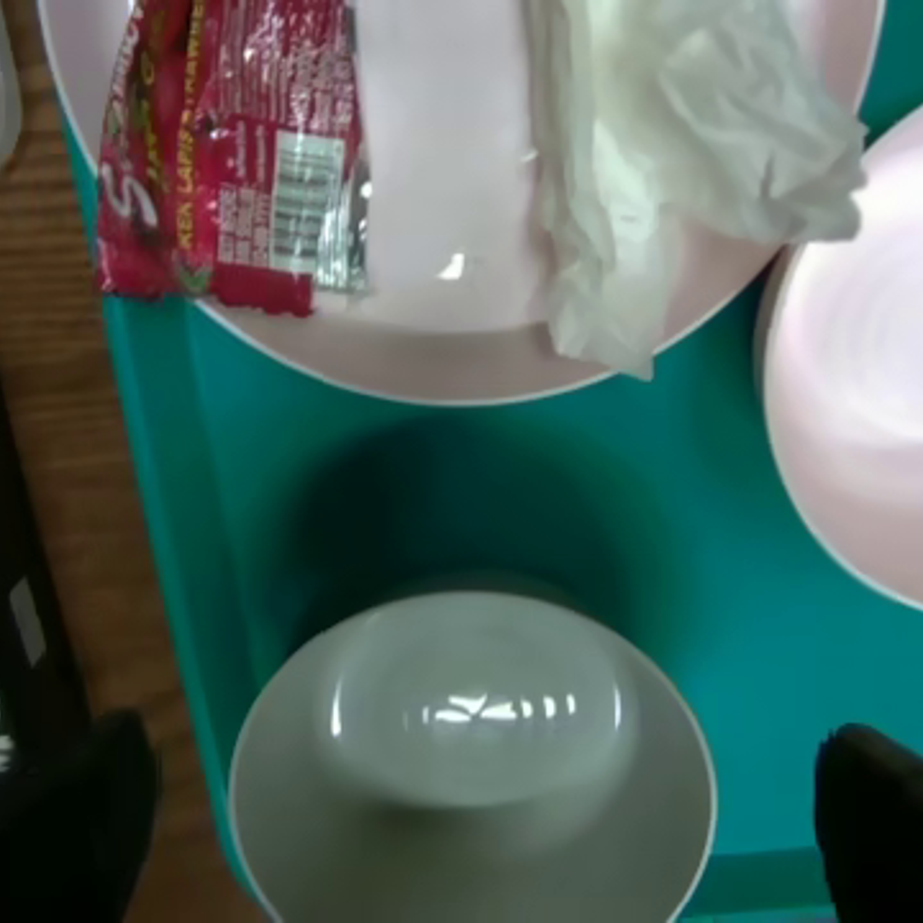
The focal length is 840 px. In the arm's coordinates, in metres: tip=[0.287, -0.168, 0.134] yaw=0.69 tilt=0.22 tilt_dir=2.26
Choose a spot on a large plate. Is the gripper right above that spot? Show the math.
Large plate: pixel (434, 232)
Going straight down, the gripper lands at: (486, 467)
Error right in the image ≈ -0.015 m
Error up in the image ≈ 0.063 m
Image right, in the arm's axes = (cos(yaw), sin(yaw)) = (cos(0.69), sin(0.69)) = (0.771, 0.637)
Image up, in the arm's axes = (-sin(yaw), cos(yaw)) = (-0.637, 0.771)
Move = error right · image right + error up · image up = -0.015 · (0.771, 0.637) + 0.063 · (-0.637, 0.771) = (-0.052, 0.039) m
Goal = tip + move = (0.287, -0.168) + (-0.052, 0.039) = (0.235, -0.129) m
Distance to move = √((-0.052)² + 0.039²) = 0.065 m
Lined up (within 0.02 m)? 0.065 ≥ 0.02, so no
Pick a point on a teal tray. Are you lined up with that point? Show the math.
Teal tray: pixel (180, 439)
Going straight down, the gripper lands at: (486, 467)
Error right in the image ≈ -0.082 m
Error up in the image ≈ 0.008 m
Image right, in the arm's axes = (cos(yaw), sin(yaw)) = (cos(0.69), sin(0.69)) = (0.771, 0.637)
Image up, in the arm's axes = (-sin(yaw), cos(yaw)) = (-0.637, 0.771)
Move = error right · image right + error up · image up = -0.082 · (0.771, 0.637) + 0.008 · (-0.637, 0.771) = (-0.068, -0.046) m
Goal = tip + move = (0.287, -0.168) + (-0.068, -0.046) = (0.219, -0.214) m
Distance to move = √((-0.068)² + (-0.046)²) = 0.082 m
Lined up (within 0.02 m)? 0.082 ≥ 0.02, so no
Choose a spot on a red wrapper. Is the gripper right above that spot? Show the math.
Red wrapper: pixel (221, 155)
Going straight down, the gripper lands at: (486, 467)
Error right in the image ≈ -0.062 m
Error up in the image ≈ 0.079 m
Image right, in the arm's axes = (cos(yaw), sin(yaw)) = (cos(0.69), sin(0.69)) = (0.771, 0.637)
Image up, in the arm's axes = (-sin(yaw), cos(yaw)) = (-0.637, 0.771)
Move = error right · image right + error up · image up = -0.062 · (0.771, 0.637) + 0.079 · (-0.637, 0.771) = (-0.098, 0.021) m
Goal = tip + move = (0.287, -0.168) + (-0.098, 0.021) = (0.189, -0.147) m
Distance to move = √((-0.098)² + 0.021²) = 0.100 m
Lined up (within 0.02 m)? 0.100 ≥ 0.02, so no
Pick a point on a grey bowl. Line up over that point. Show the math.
Grey bowl: pixel (467, 755)
Going straight down, the gripper lands at: (486, 467)
Error right in the image ≈ -0.005 m
Error up in the image ≈ -0.089 m
Image right, in the arm's axes = (cos(yaw), sin(yaw)) = (cos(0.69), sin(0.69)) = (0.771, 0.637)
Image up, in the arm's axes = (-sin(yaw), cos(yaw)) = (-0.637, 0.771)
Move = error right · image right + error up · image up = -0.005 · (0.771, 0.637) + (-0.089) · (-0.637, 0.771) = (0.053, -0.072) m
Goal = tip + move = (0.287, -0.168) + (0.053, -0.072) = (0.340, -0.240) m
Distance to move = √(0.053² + (-0.072)²) = 0.089 m
Lined up before moving (within 0.02 m)? 0.089 ≥ 0.02, so no
